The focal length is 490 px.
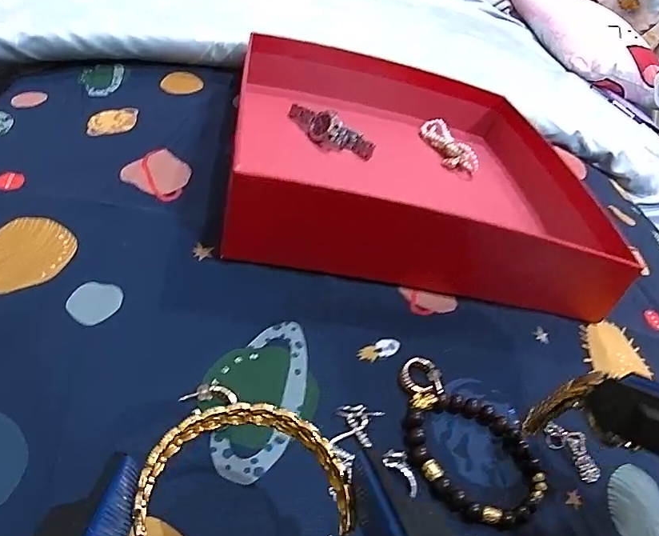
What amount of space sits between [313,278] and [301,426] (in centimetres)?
11.6

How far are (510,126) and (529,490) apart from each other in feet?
1.077

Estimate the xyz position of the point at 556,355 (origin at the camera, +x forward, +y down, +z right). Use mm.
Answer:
(253, 44, 129)

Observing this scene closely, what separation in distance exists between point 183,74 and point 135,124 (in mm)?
100

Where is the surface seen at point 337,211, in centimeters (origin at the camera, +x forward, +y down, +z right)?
(21.5, -2.5, 0.4)

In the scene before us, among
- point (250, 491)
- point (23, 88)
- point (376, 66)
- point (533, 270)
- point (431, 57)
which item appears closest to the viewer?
point (250, 491)

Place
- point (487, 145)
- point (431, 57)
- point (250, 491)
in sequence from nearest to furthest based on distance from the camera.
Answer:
point (250, 491)
point (487, 145)
point (431, 57)

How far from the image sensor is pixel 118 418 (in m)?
0.156

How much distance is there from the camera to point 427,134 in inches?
15.84

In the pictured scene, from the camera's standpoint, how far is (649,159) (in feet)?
2.026

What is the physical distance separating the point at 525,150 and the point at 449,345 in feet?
0.784

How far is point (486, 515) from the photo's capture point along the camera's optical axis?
0.165 metres

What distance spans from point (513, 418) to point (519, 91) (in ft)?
1.535

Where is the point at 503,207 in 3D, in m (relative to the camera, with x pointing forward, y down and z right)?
(0.359, -0.048, 0.134)

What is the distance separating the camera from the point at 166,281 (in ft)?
0.692

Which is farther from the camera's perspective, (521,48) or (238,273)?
(521,48)

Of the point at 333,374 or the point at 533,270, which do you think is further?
the point at 533,270

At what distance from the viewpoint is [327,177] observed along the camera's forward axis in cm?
31.4

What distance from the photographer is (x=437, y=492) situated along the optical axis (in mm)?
172

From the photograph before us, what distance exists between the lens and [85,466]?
13.9 cm

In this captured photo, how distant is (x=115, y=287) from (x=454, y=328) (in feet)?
0.536

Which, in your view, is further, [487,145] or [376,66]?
[487,145]

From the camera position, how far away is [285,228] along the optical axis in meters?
0.220
